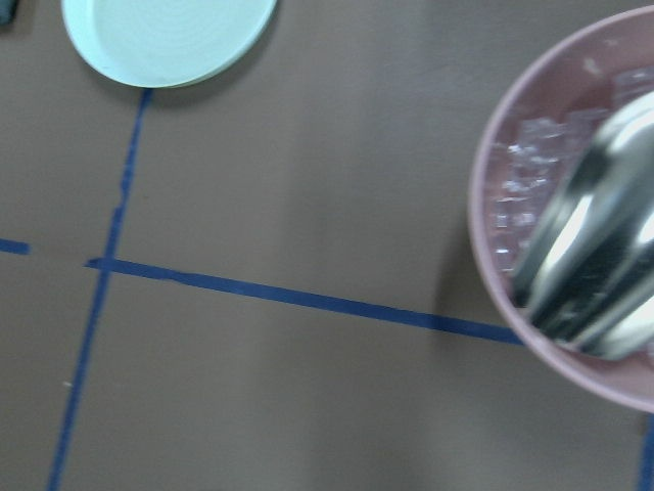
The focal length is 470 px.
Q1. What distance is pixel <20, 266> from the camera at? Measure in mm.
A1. 389 millimeters

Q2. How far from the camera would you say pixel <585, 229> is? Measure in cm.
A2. 24.6 centimeters

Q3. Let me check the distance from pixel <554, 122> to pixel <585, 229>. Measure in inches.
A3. 3.2 inches

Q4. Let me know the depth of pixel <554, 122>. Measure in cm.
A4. 29.3 centimeters

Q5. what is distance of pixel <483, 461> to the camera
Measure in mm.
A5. 315 millimeters

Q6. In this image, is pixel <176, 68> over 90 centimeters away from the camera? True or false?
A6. False

